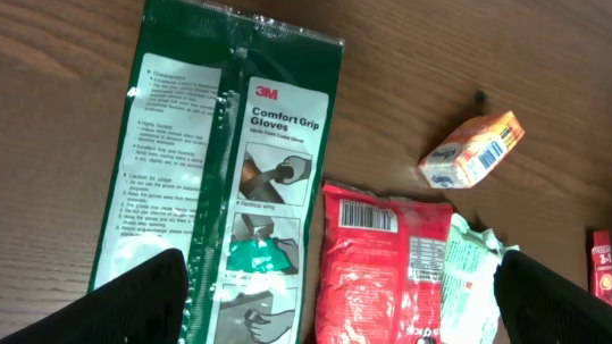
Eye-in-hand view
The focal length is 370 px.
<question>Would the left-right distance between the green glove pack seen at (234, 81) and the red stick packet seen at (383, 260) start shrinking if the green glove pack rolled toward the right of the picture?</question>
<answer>yes</answer>
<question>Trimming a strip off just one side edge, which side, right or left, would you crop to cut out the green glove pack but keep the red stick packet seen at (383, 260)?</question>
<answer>left</answer>
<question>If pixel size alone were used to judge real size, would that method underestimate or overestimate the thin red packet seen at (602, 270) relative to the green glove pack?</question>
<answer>underestimate</answer>
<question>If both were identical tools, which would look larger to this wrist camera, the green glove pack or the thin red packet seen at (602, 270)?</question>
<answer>the green glove pack</answer>
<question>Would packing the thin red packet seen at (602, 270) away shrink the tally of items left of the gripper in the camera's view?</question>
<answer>no</answer>
